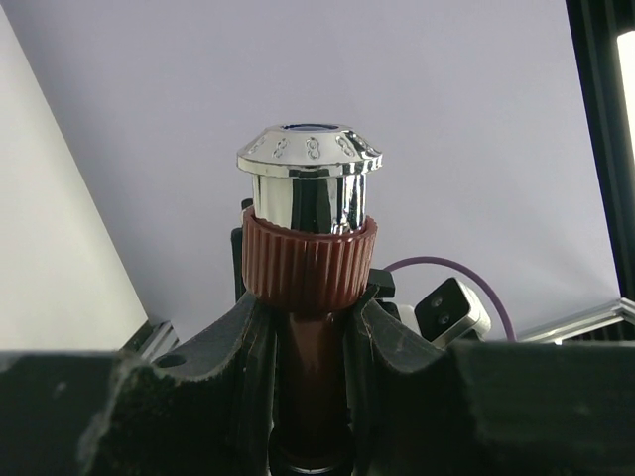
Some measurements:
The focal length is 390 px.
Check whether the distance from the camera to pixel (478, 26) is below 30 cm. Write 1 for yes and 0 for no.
0
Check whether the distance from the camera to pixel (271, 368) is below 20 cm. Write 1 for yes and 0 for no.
1
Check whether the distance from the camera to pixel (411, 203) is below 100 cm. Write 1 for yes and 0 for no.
1
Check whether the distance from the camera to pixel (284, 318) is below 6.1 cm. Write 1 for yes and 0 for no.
0
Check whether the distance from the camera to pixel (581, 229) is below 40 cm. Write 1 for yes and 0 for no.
0
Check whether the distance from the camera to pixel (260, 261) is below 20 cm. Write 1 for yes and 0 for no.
1
